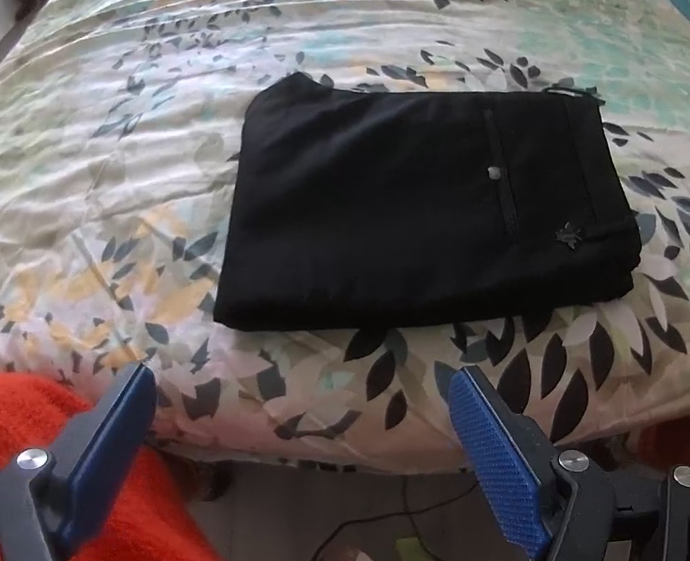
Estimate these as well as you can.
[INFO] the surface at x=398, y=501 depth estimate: 0.659 metres
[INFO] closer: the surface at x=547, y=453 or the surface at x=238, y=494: the surface at x=547, y=453
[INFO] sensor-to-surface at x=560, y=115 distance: 0.324 metres
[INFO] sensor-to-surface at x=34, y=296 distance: 0.333 metres
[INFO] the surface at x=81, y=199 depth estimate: 0.394 metres
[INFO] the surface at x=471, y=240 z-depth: 0.297 metres
